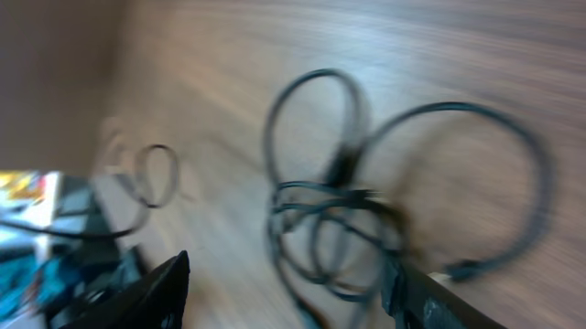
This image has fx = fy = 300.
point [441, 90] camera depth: 22.2cm
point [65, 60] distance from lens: 70.2cm
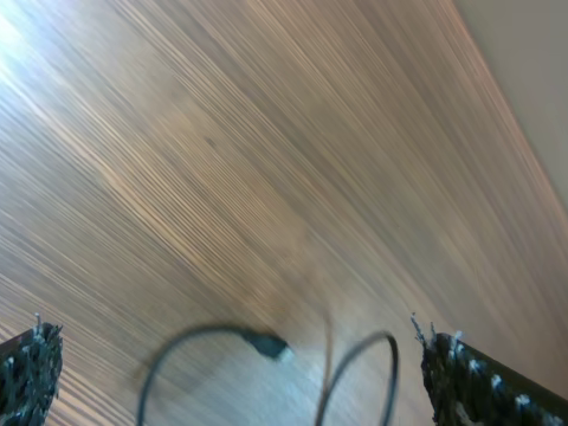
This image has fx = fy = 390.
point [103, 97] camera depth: 27.5cm
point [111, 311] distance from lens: 29.2cm
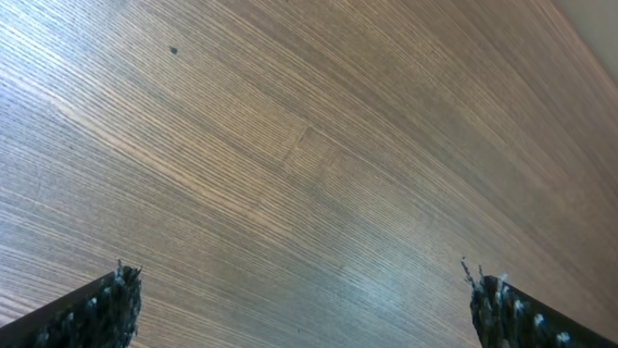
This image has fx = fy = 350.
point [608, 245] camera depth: 47.4cm
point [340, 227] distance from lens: 32.9cm
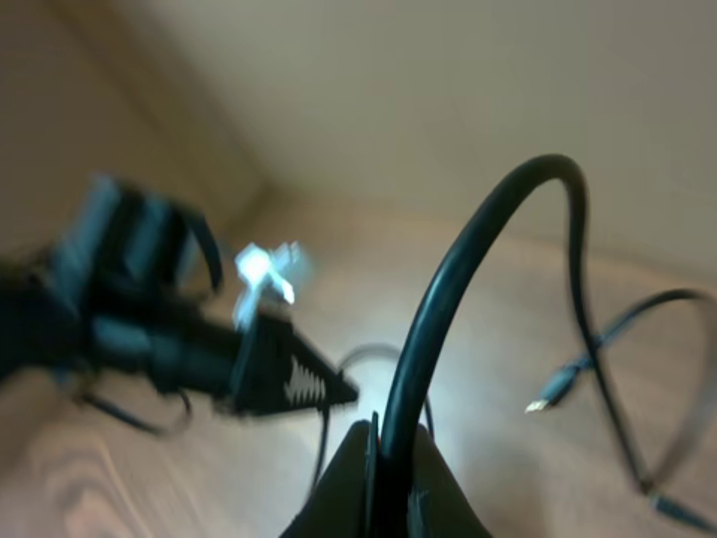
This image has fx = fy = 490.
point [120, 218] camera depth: 30.5cm
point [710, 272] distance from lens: 49.2cm
